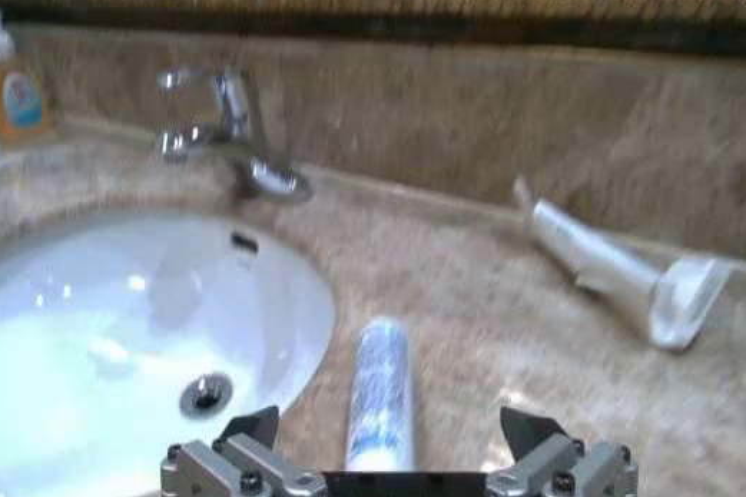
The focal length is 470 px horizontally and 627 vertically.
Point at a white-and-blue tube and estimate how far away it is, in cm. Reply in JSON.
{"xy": [380, 388], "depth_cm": 27.3}
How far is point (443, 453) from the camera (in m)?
0.287
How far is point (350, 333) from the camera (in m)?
0.379
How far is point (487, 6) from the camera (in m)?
0.443
